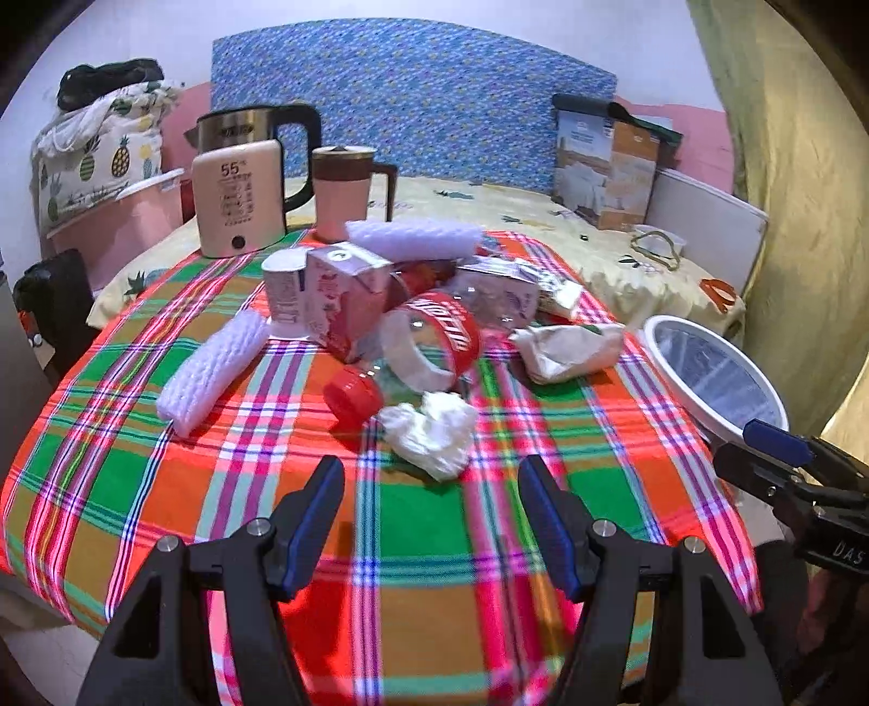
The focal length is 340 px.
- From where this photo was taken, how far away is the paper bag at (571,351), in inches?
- 8.7 inches
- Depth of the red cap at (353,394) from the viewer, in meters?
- 0.161 meters
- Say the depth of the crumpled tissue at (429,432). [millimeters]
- 157 millimeters
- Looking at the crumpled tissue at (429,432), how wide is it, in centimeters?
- 4.3 centimeters
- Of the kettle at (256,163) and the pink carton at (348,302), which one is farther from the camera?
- the kettle
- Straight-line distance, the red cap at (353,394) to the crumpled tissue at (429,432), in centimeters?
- 4.1 centimeters
